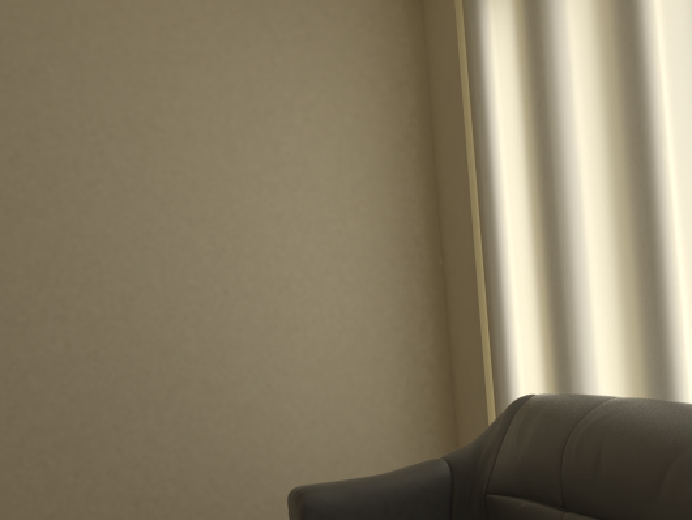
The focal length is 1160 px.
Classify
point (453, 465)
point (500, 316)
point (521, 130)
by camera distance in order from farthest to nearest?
point (500, 316) → point (521, 130) → point (453, 465)

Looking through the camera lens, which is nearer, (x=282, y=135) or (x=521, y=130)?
(x=521, y=130)

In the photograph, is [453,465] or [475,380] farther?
[475,380]

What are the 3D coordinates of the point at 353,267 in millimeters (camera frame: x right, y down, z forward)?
(31, 30, 5004)

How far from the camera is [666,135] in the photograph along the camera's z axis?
3.43 m

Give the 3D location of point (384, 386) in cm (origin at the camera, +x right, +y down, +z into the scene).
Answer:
(17, 54, 504)

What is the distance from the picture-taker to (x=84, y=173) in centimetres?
464

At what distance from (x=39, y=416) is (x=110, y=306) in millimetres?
501

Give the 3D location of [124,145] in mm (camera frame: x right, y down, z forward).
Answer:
(-900, -465, 4697)

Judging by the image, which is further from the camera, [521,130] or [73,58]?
[73,58]

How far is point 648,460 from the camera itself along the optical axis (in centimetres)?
296

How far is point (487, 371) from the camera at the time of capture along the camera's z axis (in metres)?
4.81

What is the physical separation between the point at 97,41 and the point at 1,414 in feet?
5.00

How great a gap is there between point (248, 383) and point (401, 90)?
1.44 m

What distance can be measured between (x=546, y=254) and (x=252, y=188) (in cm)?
134

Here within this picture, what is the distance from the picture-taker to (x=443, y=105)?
4.99 meters

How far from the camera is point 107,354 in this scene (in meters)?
4.66

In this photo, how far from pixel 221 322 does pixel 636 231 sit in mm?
1887

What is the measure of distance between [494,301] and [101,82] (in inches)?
71.3

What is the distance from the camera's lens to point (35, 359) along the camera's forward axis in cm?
458

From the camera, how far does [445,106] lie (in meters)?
4.97

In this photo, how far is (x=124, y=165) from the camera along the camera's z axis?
4.70 metres

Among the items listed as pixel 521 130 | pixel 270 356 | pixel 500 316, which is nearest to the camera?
pixel 521 130
